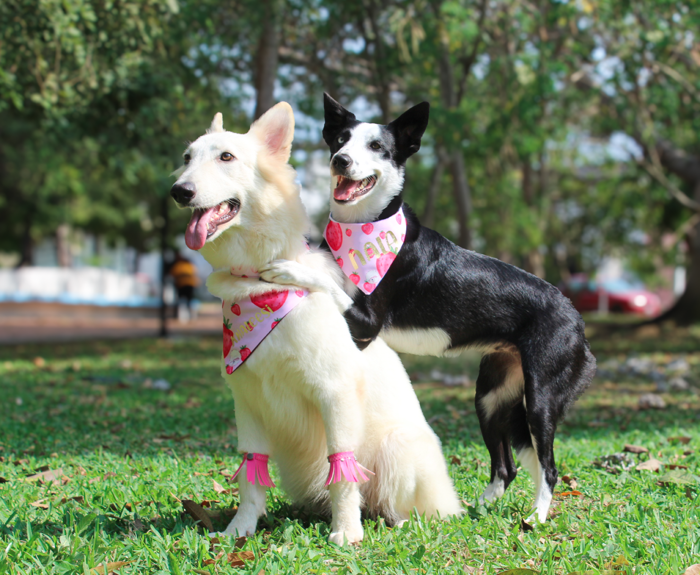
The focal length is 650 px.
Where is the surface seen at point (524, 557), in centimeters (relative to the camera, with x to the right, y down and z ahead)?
(75, 116, 277)

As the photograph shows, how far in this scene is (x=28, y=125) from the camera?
12.7 meters

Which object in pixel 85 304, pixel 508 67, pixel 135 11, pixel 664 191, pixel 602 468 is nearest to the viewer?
pixel 602 468

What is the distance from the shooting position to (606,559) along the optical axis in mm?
2750

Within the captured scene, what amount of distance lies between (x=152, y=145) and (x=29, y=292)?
17111 mm

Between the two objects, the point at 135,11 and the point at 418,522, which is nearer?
the point at 418,522

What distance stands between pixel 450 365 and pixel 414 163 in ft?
22.9

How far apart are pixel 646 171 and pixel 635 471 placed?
1352 cm

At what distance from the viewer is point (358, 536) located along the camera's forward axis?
287 centimetres

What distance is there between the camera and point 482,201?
52.0ft

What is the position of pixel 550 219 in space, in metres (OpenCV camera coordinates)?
(7.19, -2.42, 23.17)

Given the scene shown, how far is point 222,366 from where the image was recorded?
299 centimetres

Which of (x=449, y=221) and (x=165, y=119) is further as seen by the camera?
(x=449, y=221)

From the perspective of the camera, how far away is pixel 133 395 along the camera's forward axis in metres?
7.18

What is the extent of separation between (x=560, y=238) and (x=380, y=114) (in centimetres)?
2057

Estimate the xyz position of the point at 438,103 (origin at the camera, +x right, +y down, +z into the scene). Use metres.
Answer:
(1.44, -2.99, 10.50)

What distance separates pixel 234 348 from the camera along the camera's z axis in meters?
2.88

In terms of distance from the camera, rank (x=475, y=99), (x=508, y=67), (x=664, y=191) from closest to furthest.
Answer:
(x=508, y=67)
(x=475, y=99)
(x=664, y=191)

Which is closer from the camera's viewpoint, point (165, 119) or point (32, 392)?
point (32, 392)

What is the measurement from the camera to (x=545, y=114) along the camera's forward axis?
479 inches

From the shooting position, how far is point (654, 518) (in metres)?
3.17

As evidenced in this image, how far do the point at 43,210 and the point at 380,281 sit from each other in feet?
89.1

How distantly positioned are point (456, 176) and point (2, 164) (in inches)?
707
